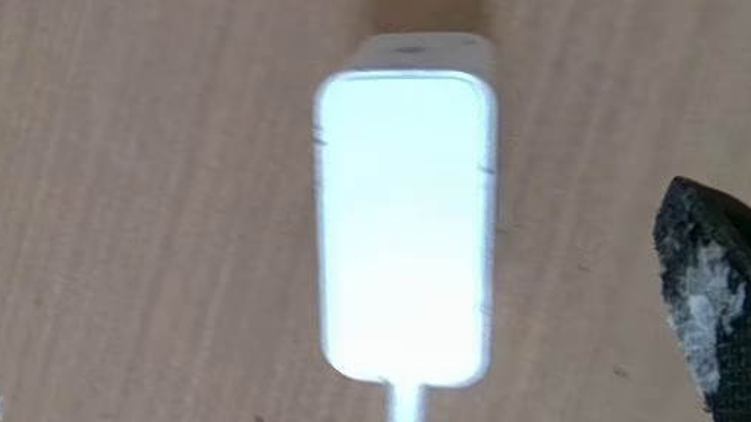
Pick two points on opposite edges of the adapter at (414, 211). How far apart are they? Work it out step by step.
True span ≈ 3.2 cm
Edges: (317, 211), (495, 211)
Span in the image = 495 − 317 = 178 px
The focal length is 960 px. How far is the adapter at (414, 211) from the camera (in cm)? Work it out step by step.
Distance = focal length × true span / span in the image = 960 × 3.2 / 178 = 17.3 cm
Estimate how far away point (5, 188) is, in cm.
27.8
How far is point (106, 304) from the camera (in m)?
0.268
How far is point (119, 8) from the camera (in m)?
0.269
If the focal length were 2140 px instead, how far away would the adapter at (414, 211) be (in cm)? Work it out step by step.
Distance = focal length × true span / span in the image = 2140 × 3.2 / 178 = 38.5 cm
